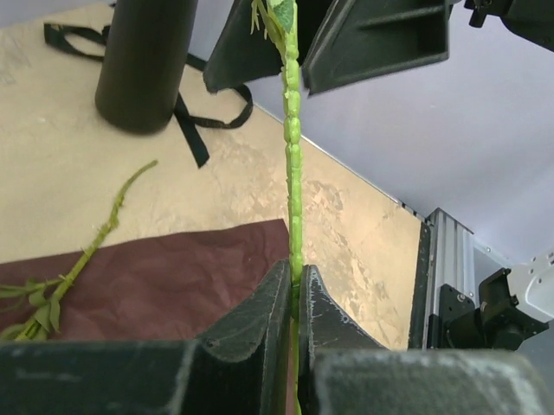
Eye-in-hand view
Q1. Give me the depth of point (318, 208). No need to be exact.
A1. approximately 24 inches

Q2. Which has more distance from the camera: point (82, 299) or point (363, 201)?
A2. point (363, 201)

Q3. I need to know: is point (219, 126) over 20 inches from the camera? Write 1 for yes and 0 for no.
A3. 1

Q4. For this image, is point (93, 42) less than 10 inches away from the camera? Write 1 for yes and 0 for no.
A4. 0

Q5. Give me the depth of point (350, 122). No need to be exact.
A5. approximately 28 inches

